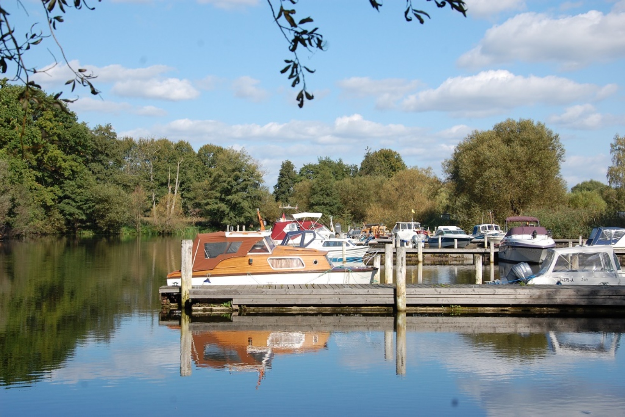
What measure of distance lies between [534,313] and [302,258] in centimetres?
738

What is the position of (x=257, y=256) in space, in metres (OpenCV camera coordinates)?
(-1.80, 1.57, 21.78)

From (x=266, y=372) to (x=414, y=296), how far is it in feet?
21.7

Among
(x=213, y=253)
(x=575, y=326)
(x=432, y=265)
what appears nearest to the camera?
(x=575, y=326)

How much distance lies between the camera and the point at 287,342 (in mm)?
16844

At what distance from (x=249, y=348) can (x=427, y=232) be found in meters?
39.6

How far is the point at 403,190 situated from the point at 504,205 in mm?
18809

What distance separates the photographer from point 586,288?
1927 cm

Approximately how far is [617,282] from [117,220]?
6346 centimetres

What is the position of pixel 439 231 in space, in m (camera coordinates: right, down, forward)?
(8.76, 1.58, 46.34)

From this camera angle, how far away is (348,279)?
22547 mm

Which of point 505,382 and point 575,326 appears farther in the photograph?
point 575,326

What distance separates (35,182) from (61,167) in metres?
3.31

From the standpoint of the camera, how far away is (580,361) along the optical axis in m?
14.9

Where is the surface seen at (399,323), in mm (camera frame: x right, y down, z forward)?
(2403, 3191, 18609)

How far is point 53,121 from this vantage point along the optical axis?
223 feet

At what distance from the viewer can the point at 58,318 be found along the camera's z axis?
20.3 m

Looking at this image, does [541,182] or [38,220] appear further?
[38,220]

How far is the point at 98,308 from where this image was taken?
22234 millimetres

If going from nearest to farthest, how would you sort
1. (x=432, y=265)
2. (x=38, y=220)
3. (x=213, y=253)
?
1. (x=213, y=253)
2. (x=432, y=265)
3. (x=38, y=220)

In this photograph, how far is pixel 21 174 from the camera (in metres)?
65.2

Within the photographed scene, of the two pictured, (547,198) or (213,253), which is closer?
(213,253)

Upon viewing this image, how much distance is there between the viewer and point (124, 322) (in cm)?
1975
